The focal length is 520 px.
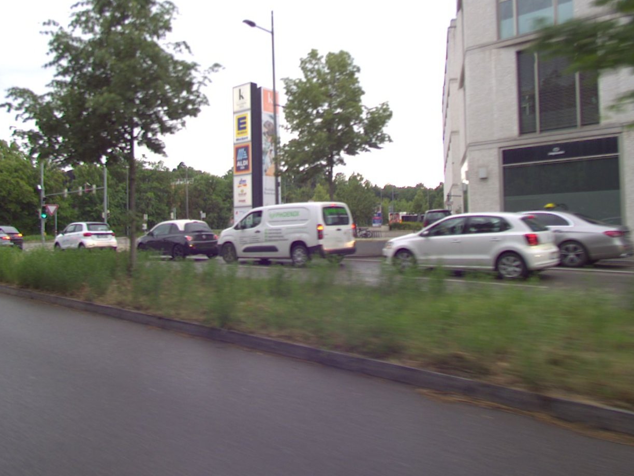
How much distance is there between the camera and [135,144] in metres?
10.2

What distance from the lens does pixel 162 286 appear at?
8.82 metres

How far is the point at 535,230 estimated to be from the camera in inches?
437

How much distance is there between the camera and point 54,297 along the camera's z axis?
30.6ft

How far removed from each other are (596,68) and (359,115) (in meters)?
12.9

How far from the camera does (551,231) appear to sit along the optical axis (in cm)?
1143

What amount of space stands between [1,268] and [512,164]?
1816 cm

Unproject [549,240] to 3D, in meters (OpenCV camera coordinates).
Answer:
(4.81, 0.04, 11.22)

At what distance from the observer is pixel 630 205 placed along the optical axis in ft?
61.3

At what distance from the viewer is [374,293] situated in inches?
302

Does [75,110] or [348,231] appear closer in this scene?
[75,110]

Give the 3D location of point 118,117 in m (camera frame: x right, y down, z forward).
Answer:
(-3.44, -2.03, 8.61)

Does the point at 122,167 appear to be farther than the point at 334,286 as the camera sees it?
Yes

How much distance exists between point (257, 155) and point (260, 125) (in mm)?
1861

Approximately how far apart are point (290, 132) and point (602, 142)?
36.7 feet

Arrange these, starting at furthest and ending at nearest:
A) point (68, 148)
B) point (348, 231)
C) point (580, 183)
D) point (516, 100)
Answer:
point (516, 100) > point (580, 183) > point (348, 231) > point (68, 148)

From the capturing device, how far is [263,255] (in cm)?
1536

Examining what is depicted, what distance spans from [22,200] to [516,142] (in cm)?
6328

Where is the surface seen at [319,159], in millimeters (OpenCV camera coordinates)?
(66, -2652, 17927)

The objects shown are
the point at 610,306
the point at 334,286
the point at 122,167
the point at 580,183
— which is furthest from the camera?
the point at 580,183

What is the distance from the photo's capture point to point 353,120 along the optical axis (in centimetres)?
1763

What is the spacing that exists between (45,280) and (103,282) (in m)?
1.75

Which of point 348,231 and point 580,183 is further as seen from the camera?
point 580,183
